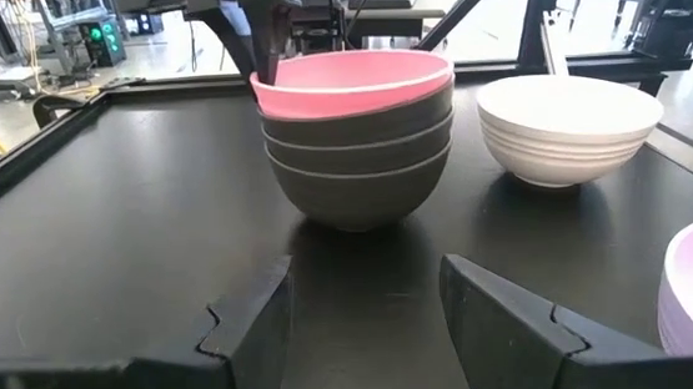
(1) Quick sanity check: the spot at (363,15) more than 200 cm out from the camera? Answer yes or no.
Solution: No.
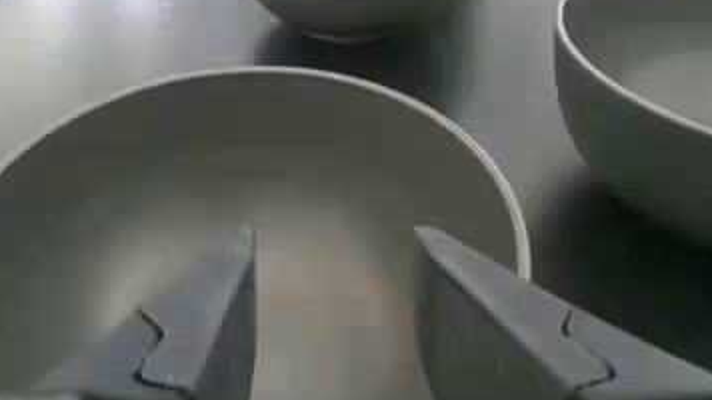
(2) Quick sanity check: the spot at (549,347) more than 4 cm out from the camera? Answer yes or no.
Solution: Yes.
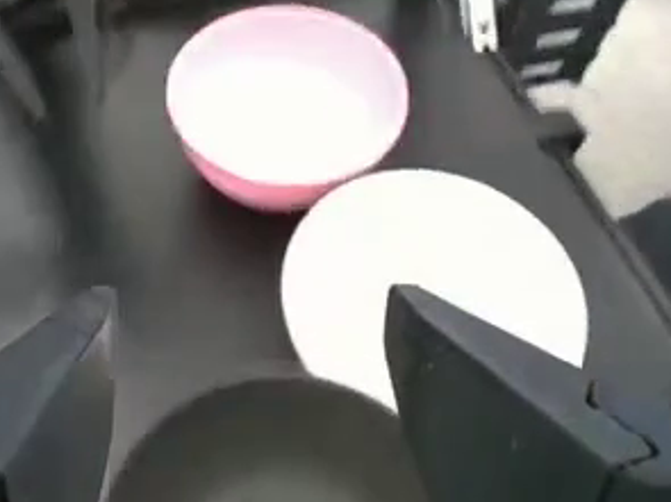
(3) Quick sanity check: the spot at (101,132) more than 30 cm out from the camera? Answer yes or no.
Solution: Yes.
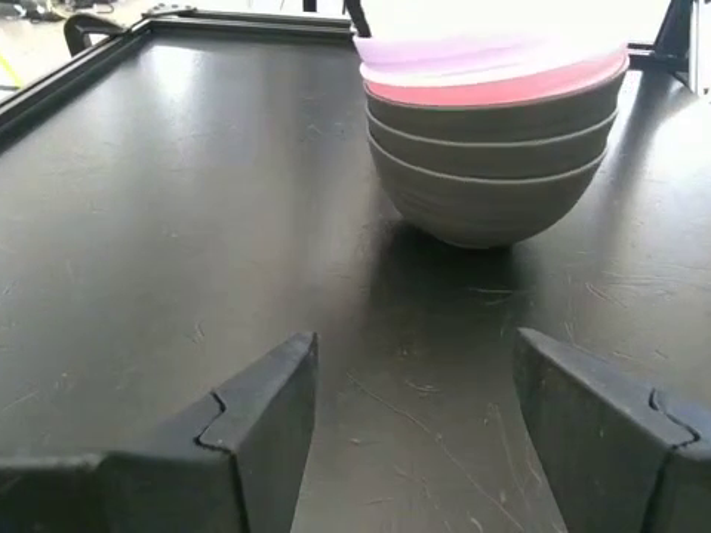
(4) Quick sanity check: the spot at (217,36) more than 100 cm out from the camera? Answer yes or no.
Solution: No.
